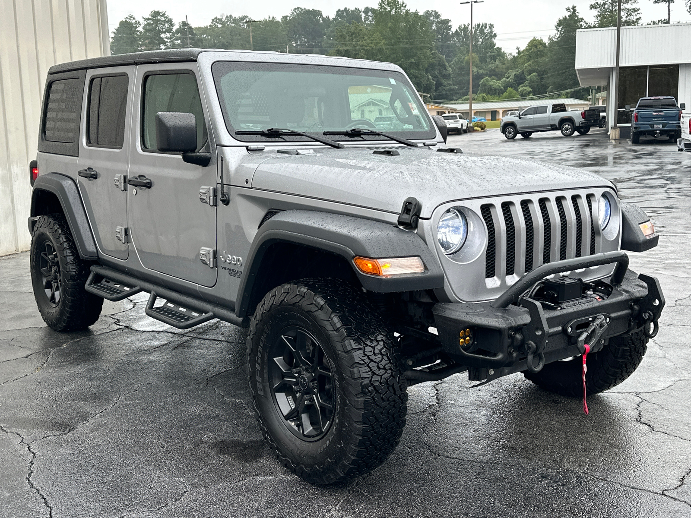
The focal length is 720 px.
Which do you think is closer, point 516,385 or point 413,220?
point 413,220

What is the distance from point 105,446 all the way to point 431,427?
5.84 ft

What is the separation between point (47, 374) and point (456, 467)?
2954 mm

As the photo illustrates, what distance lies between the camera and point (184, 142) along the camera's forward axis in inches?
145

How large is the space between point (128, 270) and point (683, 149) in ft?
52.9

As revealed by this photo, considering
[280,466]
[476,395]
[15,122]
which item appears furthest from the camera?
[15,122]

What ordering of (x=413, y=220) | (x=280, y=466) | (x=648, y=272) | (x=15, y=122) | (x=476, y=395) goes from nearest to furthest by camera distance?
(x=413, y=220) → (x=280, y=466) → (x=476, y=395) → (x=648, y=272) → (x=15, y=122)

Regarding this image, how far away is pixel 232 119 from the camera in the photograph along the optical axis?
401 centimetres

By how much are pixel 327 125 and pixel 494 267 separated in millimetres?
1627

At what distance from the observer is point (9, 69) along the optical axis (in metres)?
9.37

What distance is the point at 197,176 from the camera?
13.5 ft

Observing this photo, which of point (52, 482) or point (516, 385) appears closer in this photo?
point (52, 482)

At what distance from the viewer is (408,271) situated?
295cm

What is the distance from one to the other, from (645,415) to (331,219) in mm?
2311

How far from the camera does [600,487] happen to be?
11.1ft

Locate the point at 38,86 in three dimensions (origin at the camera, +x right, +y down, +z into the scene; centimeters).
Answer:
(-417, -235, 984)

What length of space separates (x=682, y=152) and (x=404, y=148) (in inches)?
817

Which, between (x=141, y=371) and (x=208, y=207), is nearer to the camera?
(x=208, y=207)

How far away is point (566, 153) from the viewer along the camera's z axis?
83.3ft

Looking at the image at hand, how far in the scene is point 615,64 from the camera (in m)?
36.0

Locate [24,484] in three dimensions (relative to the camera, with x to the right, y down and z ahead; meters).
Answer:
(-1.52, 1.07, 3.44)

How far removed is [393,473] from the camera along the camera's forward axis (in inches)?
139

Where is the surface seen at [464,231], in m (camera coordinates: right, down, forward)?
(0.52, -0.12, 3.15)
